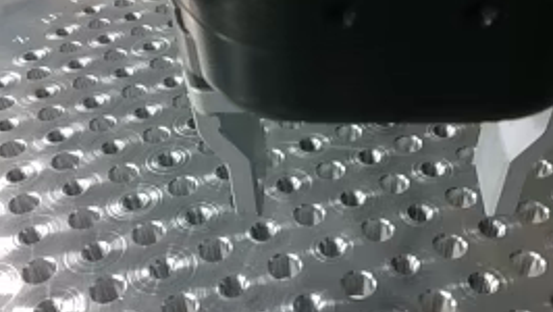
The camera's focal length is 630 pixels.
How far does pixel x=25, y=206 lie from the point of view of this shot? Depth: 189 millimeters.
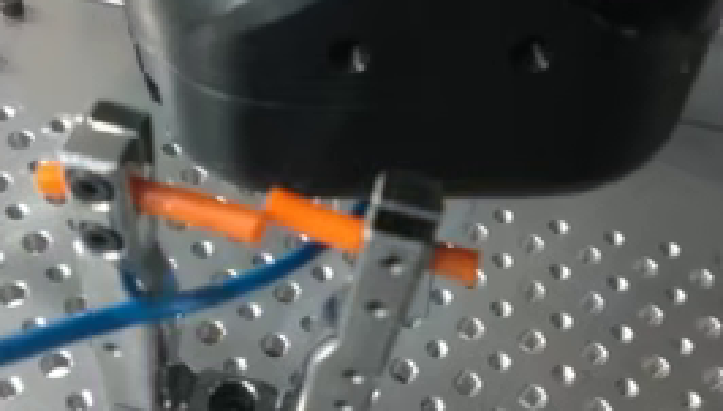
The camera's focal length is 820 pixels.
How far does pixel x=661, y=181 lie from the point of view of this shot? Depth: 320 millimeters.
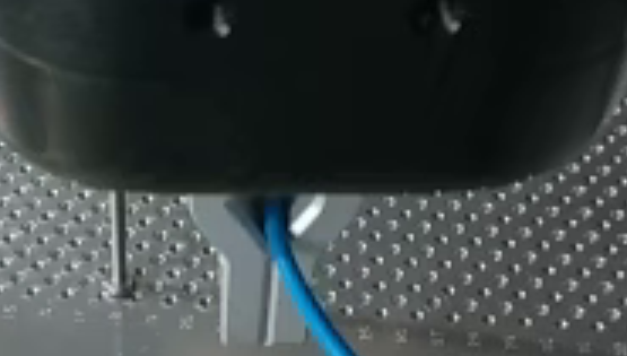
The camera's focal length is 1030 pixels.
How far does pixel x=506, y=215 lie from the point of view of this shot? Depth: 660 millimeters.
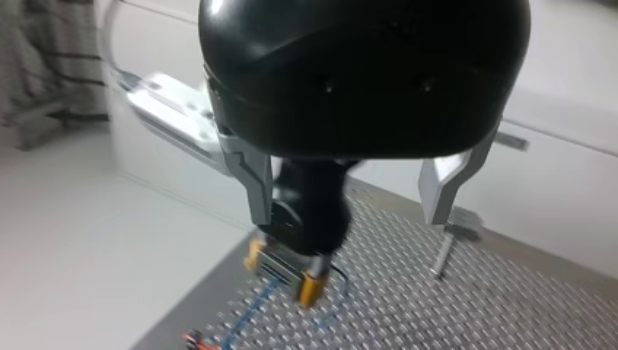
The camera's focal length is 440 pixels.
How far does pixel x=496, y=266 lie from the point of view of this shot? Depth: 647 millimeters.
